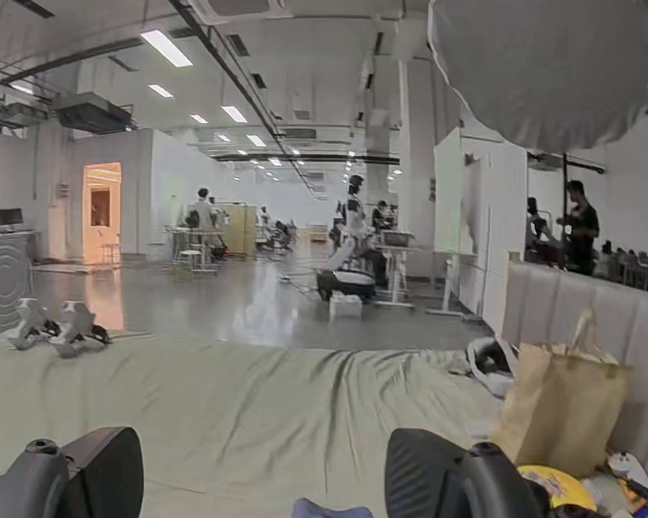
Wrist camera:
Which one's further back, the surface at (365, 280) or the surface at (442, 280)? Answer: surface at (442, 280)
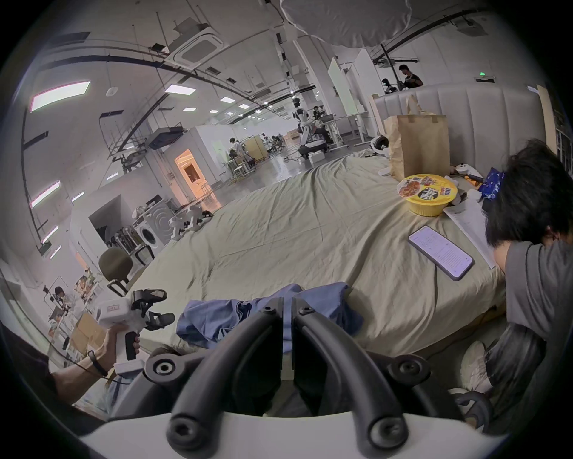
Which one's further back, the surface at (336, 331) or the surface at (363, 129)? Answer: surface at (363, 129)
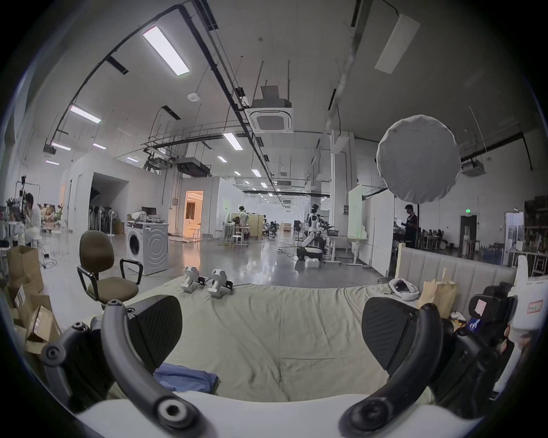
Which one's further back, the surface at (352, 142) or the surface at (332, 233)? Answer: surface at (352, 142)
